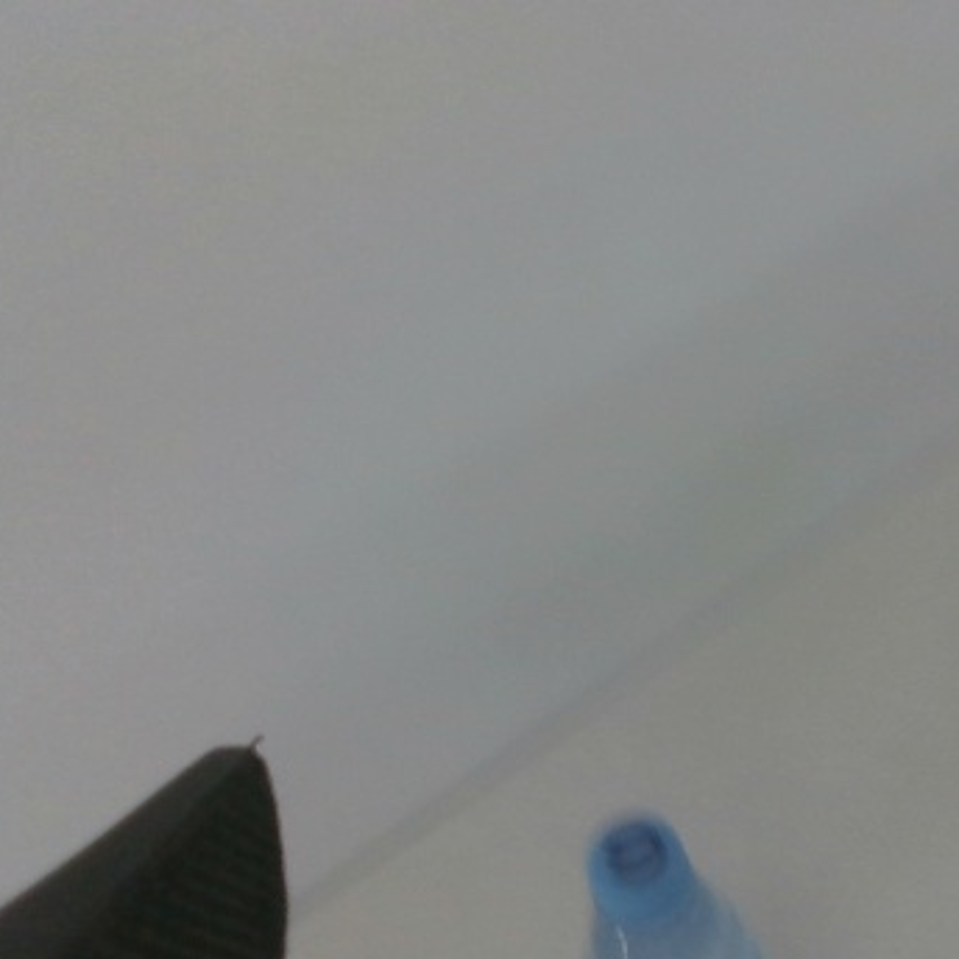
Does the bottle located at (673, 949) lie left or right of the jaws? For the bottle located at (673, 949), it's right.
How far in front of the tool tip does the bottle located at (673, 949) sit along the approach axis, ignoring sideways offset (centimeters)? 24.0 centimeters ahead.
